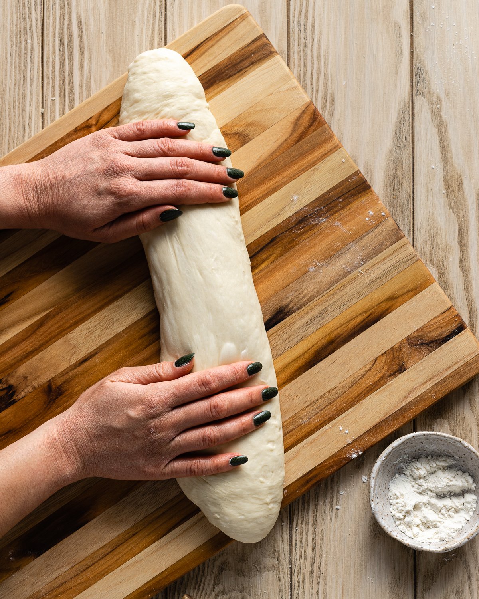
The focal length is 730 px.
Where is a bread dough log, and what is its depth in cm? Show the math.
Location: (209, 304)
Opposite edges: (159, 52), (256, 541)
Size in pixels = sqrt((256 - 159)**2 + (541 - 52)**2) = 499 px
Physical size ~ 39.0 cm
Distance from the camera = focal length * physical size / size in pixels = 730 * 39.0 / 499 = 57.1 cm
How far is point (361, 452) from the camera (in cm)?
60.7
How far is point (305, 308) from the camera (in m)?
0.611
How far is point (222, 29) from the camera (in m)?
0.607
